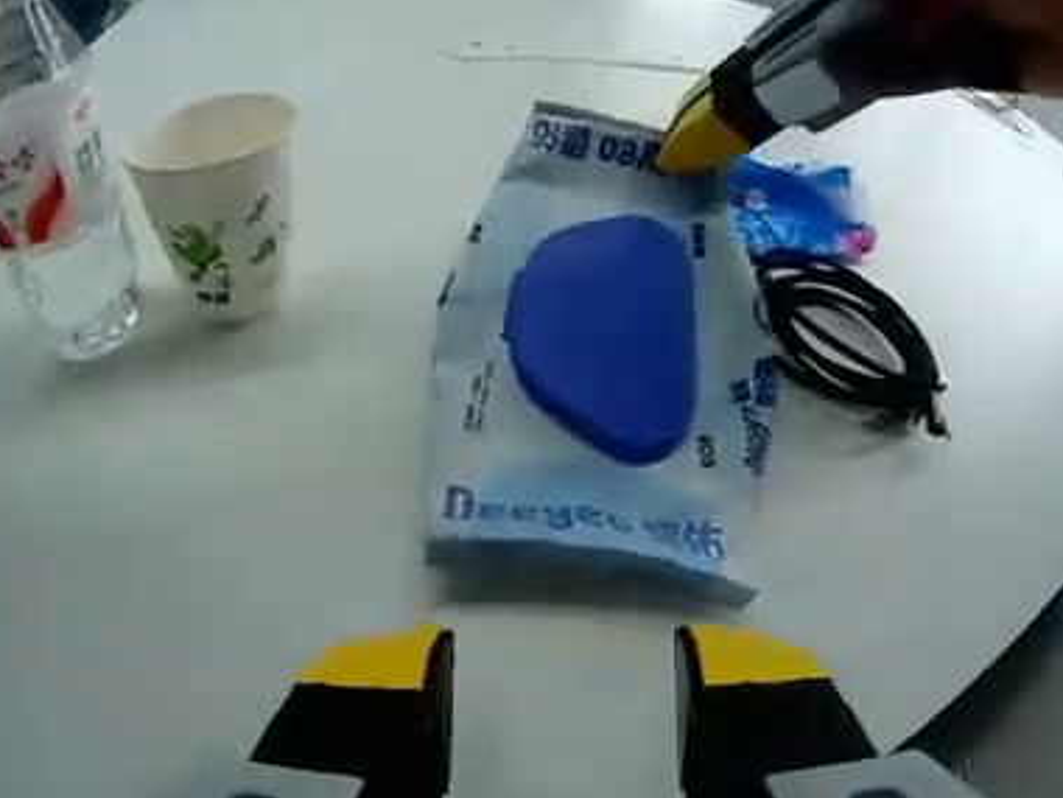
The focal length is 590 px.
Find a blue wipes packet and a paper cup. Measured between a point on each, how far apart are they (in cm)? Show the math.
Blue wipes packet: pixel (521, 491), depth: about 18.6 cm
Paper cup: pixel (208, 175), depth: about 16.7 cm
Difference in the image plane: about 15.1 cm
Depth difference = 18.6 - 16.7 = 1.9 cm
Distance = sqrt(difference in the image plane^2 + depth difference^2) = sqrt(15.1^2 + 1.9^2) = 15.2 cm
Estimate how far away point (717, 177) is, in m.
0.26
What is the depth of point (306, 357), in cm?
22.1
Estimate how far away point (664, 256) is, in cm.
24.7
